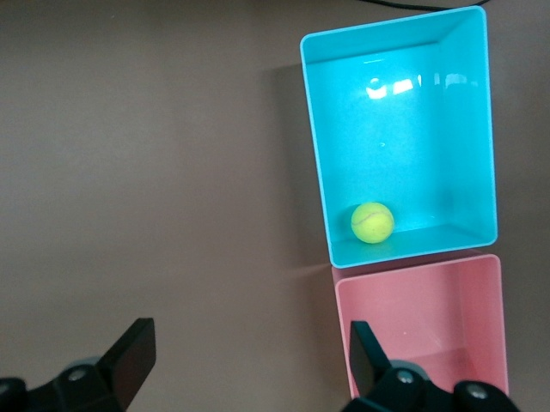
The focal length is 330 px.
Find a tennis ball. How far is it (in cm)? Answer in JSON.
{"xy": [371, 218], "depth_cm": 51.7}
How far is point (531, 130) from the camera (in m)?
0.539
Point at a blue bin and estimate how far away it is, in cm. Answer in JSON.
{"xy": [398, 90], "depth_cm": 53.6}
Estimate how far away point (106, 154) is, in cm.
55.3
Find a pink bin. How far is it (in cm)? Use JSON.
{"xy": [434, 317], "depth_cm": 59.6}
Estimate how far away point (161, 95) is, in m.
0.537
